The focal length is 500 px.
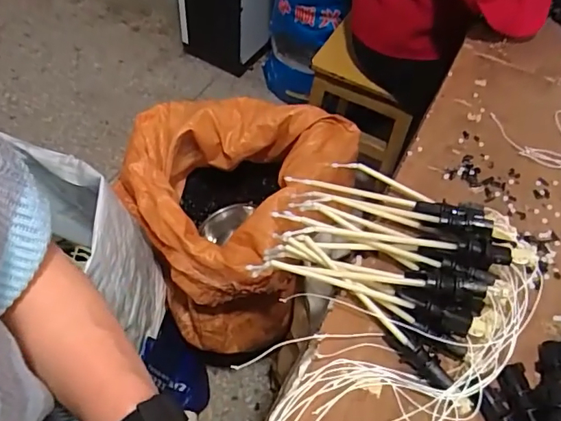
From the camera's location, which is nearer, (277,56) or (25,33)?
(277,56)

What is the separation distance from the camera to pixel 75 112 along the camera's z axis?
4.959 ft

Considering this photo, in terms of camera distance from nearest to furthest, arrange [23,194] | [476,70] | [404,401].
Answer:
[23,194] → [404,401] → [476,70]

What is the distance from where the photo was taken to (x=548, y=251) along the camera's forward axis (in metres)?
0.52

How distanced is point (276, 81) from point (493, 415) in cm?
123.7

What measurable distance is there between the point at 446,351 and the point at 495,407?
5.8 centimetres

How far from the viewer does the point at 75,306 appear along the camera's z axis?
0.32 metres

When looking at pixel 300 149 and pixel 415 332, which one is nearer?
pixel 415 332

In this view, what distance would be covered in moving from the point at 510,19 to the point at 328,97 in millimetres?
430

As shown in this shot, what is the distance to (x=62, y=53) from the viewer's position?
1630 mm

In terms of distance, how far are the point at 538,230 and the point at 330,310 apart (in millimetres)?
254

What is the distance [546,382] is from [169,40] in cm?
154.7

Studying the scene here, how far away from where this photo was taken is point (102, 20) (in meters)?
1.74

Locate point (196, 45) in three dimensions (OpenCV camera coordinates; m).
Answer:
(-0.272, -0.535, 1.650)

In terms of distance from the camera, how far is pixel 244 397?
104.5cm

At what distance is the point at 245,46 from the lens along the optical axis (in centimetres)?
158.9

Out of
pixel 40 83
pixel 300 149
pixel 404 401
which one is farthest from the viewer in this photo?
pixel 40 83

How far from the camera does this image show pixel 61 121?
59.11 inches

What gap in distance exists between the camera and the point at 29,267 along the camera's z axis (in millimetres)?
300

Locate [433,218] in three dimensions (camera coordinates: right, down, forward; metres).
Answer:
(0.151, 0.008, 0.497)

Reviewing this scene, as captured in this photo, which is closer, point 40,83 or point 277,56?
point 277,56

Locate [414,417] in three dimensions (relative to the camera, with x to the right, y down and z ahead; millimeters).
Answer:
(109, 169, 408)

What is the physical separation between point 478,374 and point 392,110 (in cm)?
66.3
